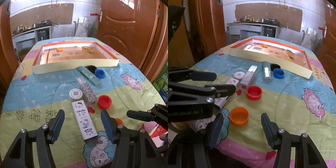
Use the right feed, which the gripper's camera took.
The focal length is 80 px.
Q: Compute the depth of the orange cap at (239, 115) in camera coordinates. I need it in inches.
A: 5.4 inches
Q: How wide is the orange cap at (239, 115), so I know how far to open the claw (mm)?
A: 31 millimetres
